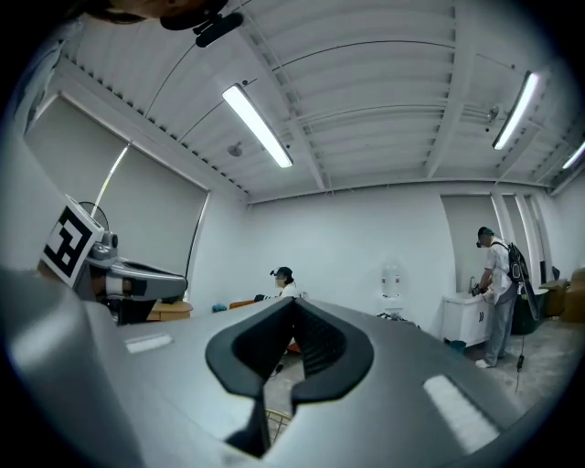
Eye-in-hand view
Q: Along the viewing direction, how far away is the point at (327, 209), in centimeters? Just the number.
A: 252.6
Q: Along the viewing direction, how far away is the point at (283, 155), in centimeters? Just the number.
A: 160.4
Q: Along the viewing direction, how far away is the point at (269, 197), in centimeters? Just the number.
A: 302.4
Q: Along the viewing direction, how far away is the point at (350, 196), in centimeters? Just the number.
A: 241.6
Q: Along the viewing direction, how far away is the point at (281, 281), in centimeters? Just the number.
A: 169.3
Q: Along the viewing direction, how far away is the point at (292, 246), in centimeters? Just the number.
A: 259.5
